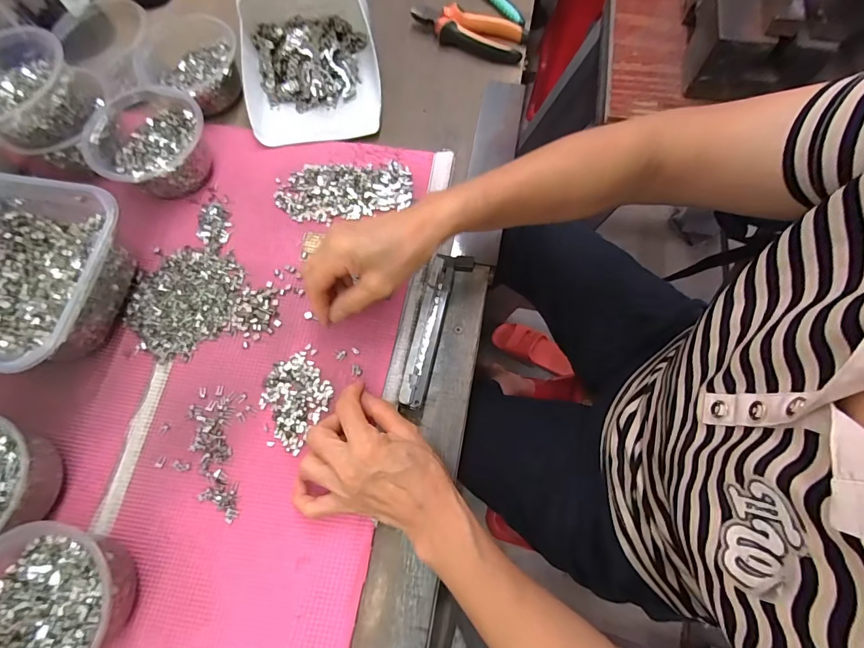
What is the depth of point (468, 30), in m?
0.512
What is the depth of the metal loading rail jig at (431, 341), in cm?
39.1
